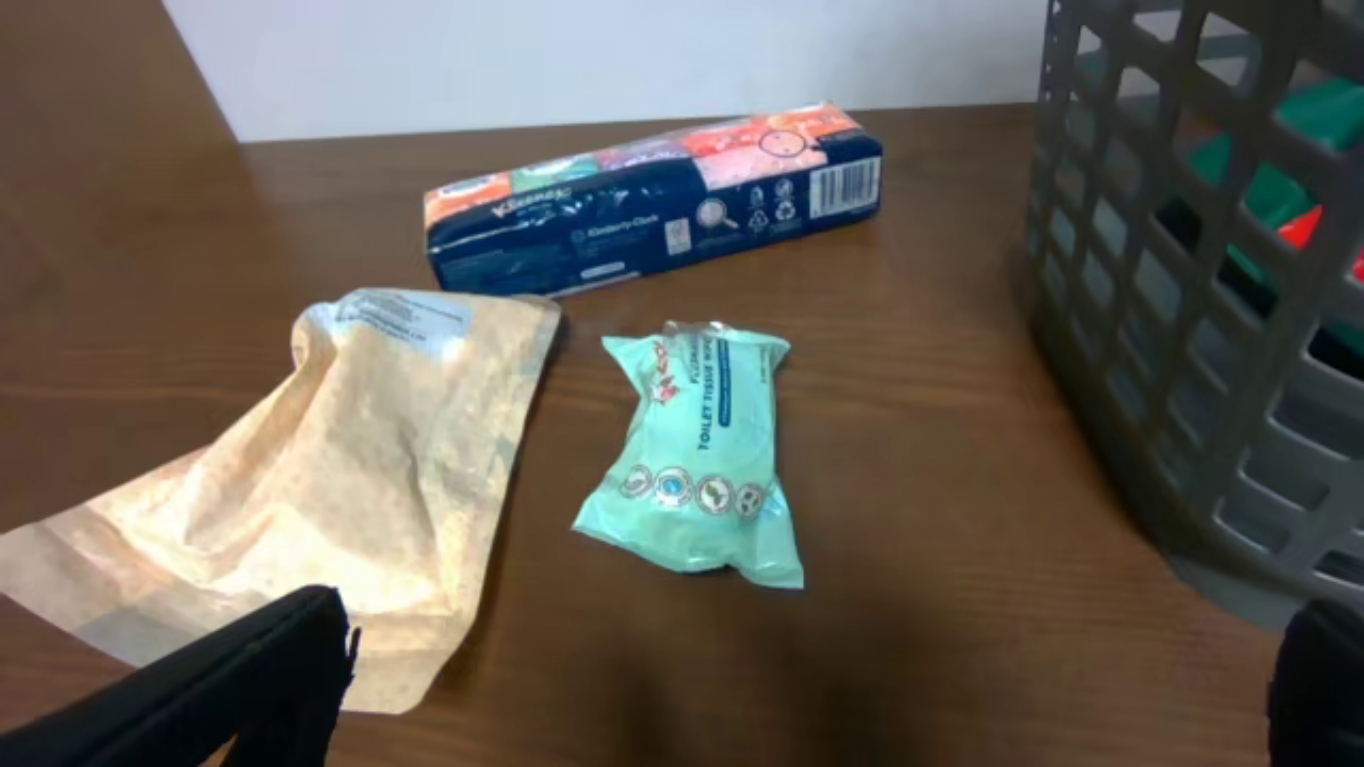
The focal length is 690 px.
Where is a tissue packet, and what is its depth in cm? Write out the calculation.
Position in the image: (580, 222)
Edge pixels: (428, 256), (881, 152)
Apparent span = √((881 − 428)² + (256 − 152)²) = 465 px
Actual span ≈ 26.6 cm
Distance = focal length × actual span ÷ apparent span = 690 × 26.6 ÷ 465 = 39.5 cm
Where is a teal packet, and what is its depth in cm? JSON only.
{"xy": [689, 508], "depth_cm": 24.7}
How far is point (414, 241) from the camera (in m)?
0.479
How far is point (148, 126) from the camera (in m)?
0.573
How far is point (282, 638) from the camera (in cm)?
7.6
